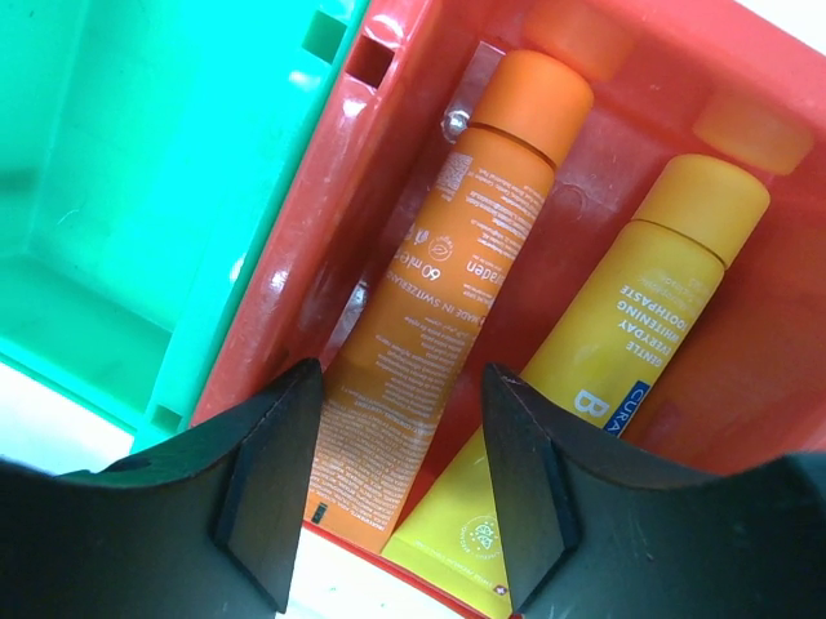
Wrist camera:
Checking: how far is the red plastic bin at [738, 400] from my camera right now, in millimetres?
Roughly 131 millimetres from the viewpoint.
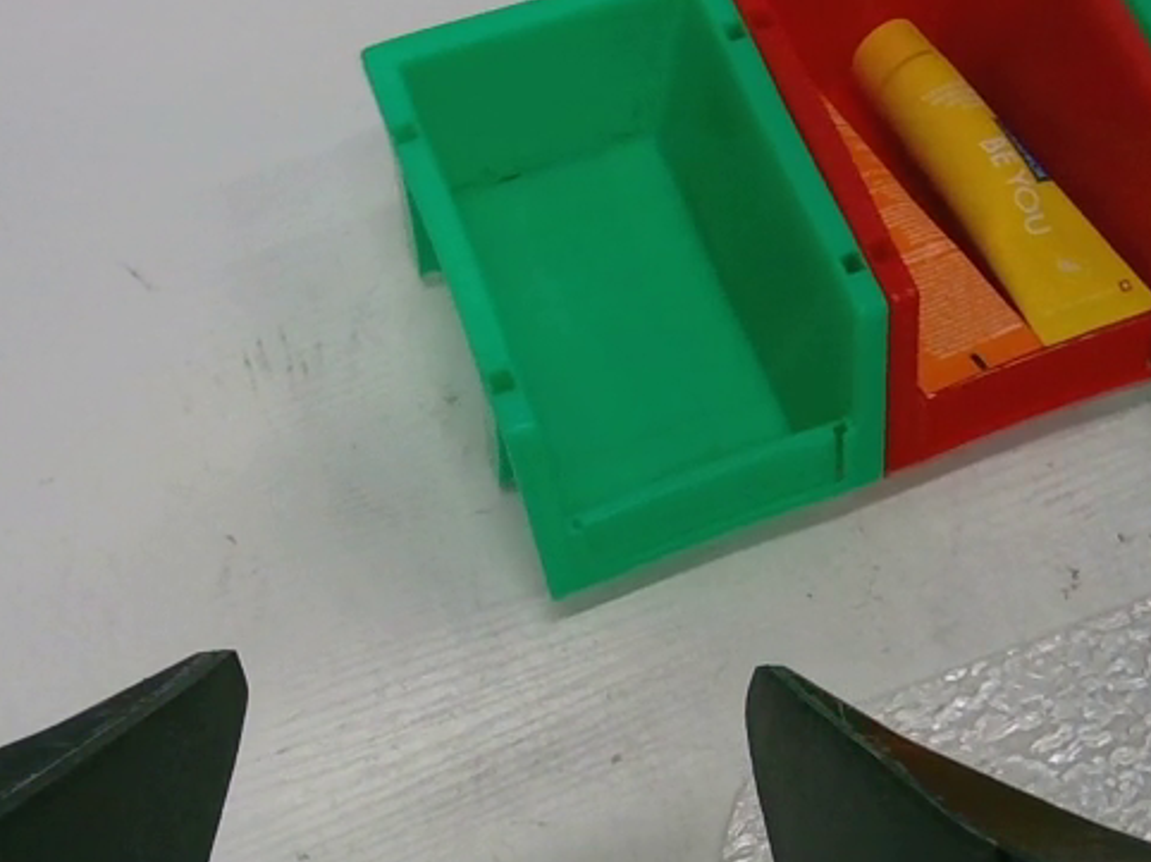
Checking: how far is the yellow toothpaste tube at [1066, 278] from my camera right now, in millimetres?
Roughly 316 millimetres from the viewpoint.
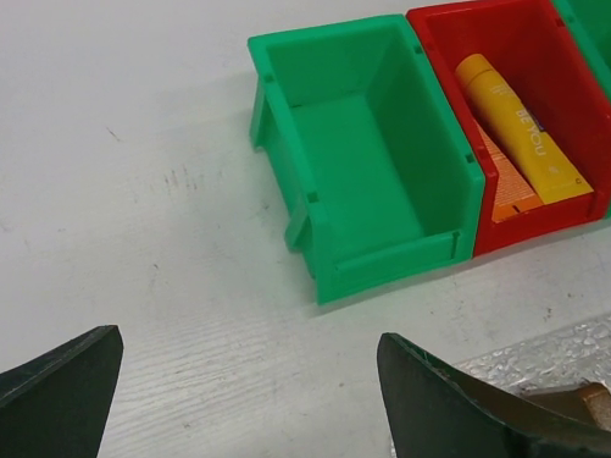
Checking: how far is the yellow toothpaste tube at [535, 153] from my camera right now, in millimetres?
Roughly 363 millimetres from the viewpoint.
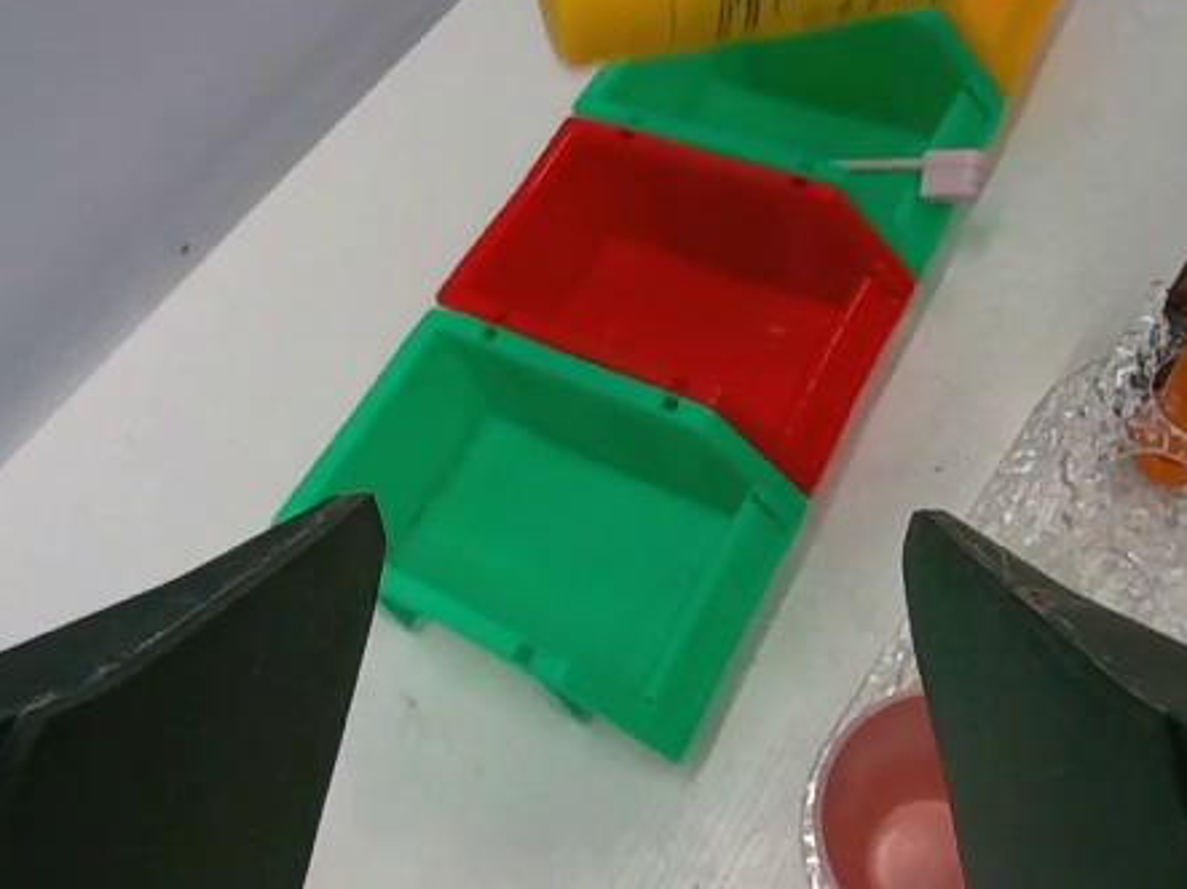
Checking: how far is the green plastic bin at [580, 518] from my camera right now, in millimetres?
Roughly 482 millimetres from the viewpoint.
